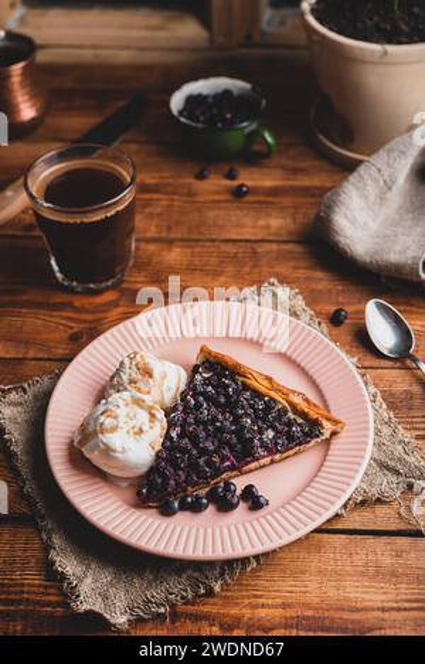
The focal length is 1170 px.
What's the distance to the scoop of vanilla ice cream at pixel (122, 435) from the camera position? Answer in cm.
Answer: 75.7 cm
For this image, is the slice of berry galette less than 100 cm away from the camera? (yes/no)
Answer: Yes
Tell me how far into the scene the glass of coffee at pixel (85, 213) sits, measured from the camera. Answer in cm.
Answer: 86.5 cm
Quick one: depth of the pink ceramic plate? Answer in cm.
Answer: 76.8 cm
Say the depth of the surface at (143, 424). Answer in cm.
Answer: 76.8 cm
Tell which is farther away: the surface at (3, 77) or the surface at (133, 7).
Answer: The surface at (133, 7)
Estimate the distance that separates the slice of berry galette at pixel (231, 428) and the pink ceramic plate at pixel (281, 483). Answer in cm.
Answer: 5.0 cm
